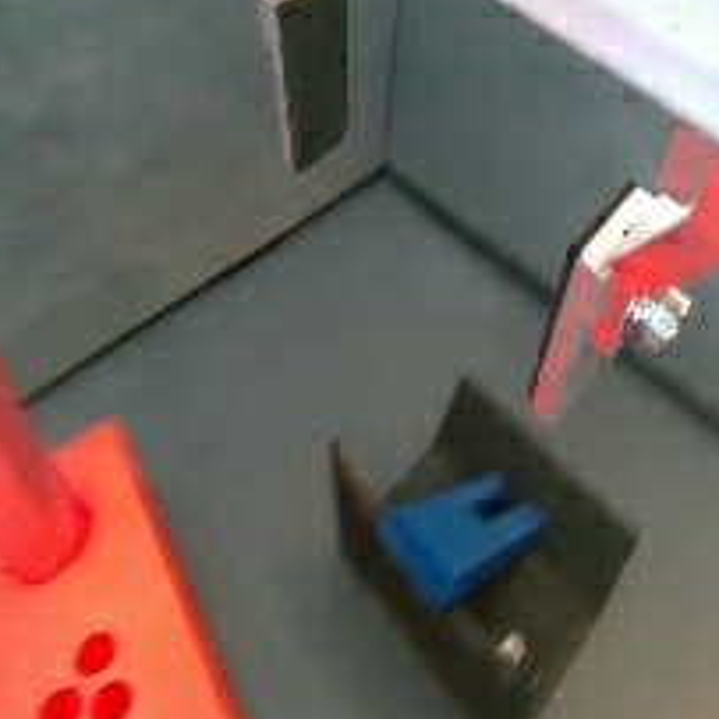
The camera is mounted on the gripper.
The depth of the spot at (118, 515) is 0.282 m.
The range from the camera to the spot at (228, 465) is 0.357 m.
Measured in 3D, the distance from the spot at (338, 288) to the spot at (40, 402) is 0.220 m.
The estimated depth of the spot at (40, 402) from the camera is 0.392 m.
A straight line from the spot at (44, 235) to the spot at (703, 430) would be 0.460 m long.
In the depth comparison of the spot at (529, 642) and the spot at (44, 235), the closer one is the spot at (529, 642).
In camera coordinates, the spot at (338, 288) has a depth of 0.445 m.
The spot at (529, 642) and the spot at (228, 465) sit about 0.196 m from each other.
